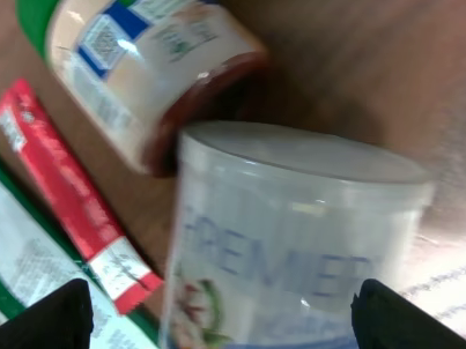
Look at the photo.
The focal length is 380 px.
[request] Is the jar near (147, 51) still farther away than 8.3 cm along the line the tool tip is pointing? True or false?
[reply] False
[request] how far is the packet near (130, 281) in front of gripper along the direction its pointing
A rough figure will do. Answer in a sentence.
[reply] In the gripper's forward direction, the gap from the tips to the packet near (130, 281) measures 0.08 m.
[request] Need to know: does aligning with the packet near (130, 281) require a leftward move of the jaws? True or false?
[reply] True
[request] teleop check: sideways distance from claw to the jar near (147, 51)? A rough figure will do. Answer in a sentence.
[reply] I need to move sideways to line up with the jar near (147, 51), and the move is 0.02 m to the left.
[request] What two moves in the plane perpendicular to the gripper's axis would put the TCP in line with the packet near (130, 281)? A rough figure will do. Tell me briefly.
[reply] You'd move 0.05 m to the left and 0.07 m down.
